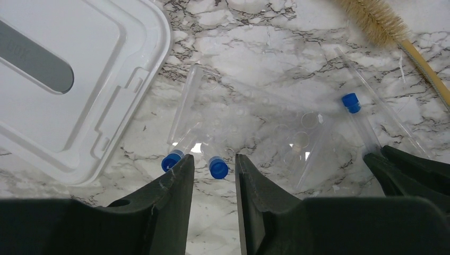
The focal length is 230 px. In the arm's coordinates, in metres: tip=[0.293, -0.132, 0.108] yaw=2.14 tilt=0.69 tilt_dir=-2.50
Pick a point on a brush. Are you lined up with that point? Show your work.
Brush: pixel (381, 25)
Where the gripper would land, going straight down: (224, 131)
Offset right in the picture ≈ 0.136 m
Offset up in the picture ≈ 0.098 m
Picture right, in the arm's axes = (cos(yaw), sin(yaw)) = (cos(2.14), sin(2.14)) = (-0.539, 0.842)
Picture up, in the arm's axes = (-sin(yaw), cos(yaw)) = (-0.842, -0.539)
Move = offset right × picture right + offset up × picture up = 0.136 × (-0.539, 0.842) + 0.098 × (-0.842, -0.539) = (-0.156, 0.062) m
Target = tip + move = (0.293, -0.132) + (-0.156, 0.062) = (0.137, -0.070) m
Distance to move = √((-0.156)² + 0.062²) = 0.168 m
Lined up (within 0.02 m)? 0.168 ≥ 0.02, so no
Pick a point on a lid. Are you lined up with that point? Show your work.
Lid: pixel (83, 52)
Where the gripper would land, going straight down: (224, 131)
Offset right in the picture ≈ -0.133 m
Offset up in the picture ≈ 0.079 m
Picture right, in the arm's axes = (cos(yaw), sin(yaw)) = (cos(2.14), sin(2.14)) = (-0.539, 0.842)
Picture up, in the arm's axes = (-sin(yaw), cos(yaw)) = (-0.842, -0.539)
Move = offset right × picture right + offset up × picture up = -0.133 × (-0.539, 0.842) + 0.079 × (-0.842, -0.539) = (0.005, -0.155) m
Target = tip + move = (0.293, -0.132) + (0.005, -0.155) = (0.298, -0.287) m
Distance to move = √(0.005² + (-0.155)²) = 0.155 m
Lined up (within 0.02 m)? 0.155 ≥ 0.02, so no
